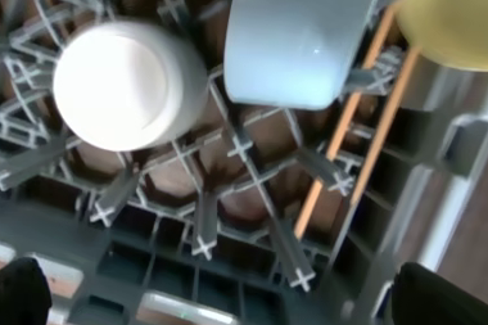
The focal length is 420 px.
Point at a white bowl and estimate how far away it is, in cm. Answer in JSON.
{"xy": [130, 71], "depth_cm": 17.7}
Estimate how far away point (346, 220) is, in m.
0.286
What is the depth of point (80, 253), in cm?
25.6
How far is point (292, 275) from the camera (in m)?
0.217
